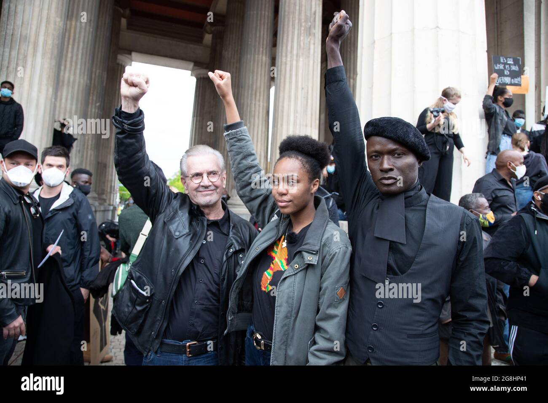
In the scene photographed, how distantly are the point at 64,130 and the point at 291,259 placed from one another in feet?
29.9

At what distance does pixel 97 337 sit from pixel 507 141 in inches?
299

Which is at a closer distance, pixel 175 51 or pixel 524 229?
pixel 524 229

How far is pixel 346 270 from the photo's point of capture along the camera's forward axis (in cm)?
200

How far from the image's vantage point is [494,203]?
4.94m

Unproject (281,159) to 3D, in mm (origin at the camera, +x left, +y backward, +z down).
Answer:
(-49, -2326, -259)

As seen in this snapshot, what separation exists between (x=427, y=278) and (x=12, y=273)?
3.14 meters

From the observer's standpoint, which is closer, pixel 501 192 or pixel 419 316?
pixel 419 316

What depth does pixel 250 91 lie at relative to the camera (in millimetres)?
12656

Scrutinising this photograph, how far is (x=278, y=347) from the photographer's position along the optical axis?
6.50 ft

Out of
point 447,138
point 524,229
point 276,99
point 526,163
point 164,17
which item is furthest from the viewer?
point 164,17

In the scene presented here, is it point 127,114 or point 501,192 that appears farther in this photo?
point 501,192

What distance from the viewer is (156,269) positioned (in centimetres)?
244

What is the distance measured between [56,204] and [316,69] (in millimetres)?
7897

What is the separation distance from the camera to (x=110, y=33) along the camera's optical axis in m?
16.7

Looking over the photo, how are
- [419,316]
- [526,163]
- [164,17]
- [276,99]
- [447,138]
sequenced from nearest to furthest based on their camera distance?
[419,316], [447,138], [526,163], [276,99], [164,17]

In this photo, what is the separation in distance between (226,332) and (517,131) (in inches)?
278

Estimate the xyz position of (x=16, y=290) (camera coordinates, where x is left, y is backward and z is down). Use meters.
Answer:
(2.08, -3.01, 0.72)

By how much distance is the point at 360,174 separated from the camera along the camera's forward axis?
2273 mm

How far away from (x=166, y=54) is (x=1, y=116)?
18.5 meters

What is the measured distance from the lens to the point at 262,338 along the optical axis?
7.17ft

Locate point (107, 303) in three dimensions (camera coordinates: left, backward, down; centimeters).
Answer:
(252, -565, 155)

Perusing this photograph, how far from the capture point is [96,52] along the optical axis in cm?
1497
